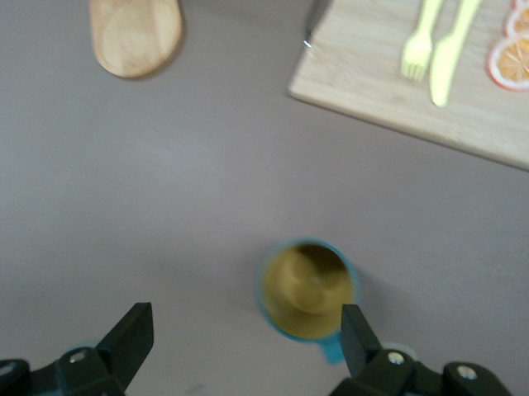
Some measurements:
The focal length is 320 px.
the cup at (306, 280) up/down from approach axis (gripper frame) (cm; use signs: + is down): 4
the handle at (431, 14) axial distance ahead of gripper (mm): 209
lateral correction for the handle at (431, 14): right
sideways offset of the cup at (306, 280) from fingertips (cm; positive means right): 5
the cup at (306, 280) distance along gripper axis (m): 0.18
